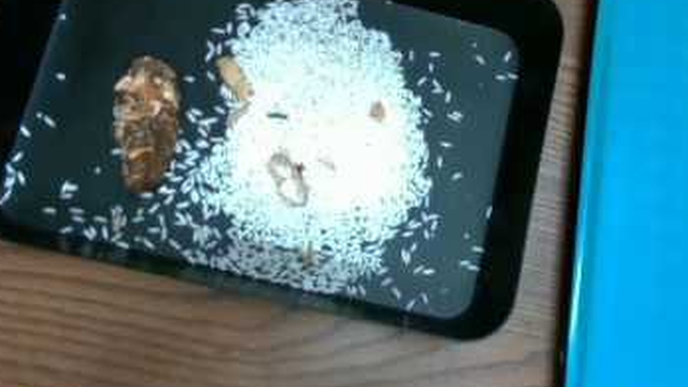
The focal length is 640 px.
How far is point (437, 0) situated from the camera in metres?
0.352

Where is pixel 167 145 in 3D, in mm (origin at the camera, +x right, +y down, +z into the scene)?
(-88, -24, 332)

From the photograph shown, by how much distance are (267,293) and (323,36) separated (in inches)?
5.54

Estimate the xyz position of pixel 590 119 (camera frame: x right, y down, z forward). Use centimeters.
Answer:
(13.7, -4.1, 34.7)

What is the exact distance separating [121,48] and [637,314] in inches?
12.24

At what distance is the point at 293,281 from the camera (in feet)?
1.092

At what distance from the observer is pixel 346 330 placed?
332 mm

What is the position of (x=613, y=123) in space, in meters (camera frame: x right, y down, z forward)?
(0.155, -0.040, 0.356)

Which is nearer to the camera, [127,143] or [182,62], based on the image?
[127,143]

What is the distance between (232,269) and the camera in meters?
0.332

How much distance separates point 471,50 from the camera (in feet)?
1.175

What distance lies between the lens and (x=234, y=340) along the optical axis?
329 mm

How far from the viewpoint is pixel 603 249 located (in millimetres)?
342

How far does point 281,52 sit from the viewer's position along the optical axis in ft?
1.150

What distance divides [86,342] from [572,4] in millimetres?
323

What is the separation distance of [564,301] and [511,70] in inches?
5.20

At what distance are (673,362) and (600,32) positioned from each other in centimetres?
18.8

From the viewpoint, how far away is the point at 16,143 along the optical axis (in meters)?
0.337

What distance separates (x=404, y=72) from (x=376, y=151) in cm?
4.8
